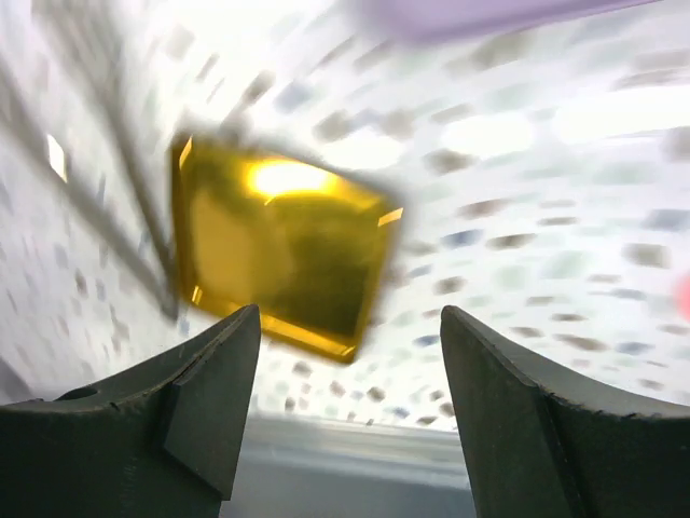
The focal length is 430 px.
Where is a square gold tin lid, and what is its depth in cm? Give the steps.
Position in the image: (278, 232)
Opposite edges: (172, 211), (379, 280)
Span in the image = √((379 − 172)² + (280 − 211)²) = 218 px
True span ≈ 17.7 cm
Depth = focal length × true span ÷ span in the image = 430 × 17.7 ÷ 218 = 34.9 cm
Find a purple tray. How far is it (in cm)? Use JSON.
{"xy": [413, 21], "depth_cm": 22.0}
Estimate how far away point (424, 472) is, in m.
0.458
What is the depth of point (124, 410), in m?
0.062
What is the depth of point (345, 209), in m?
0.300
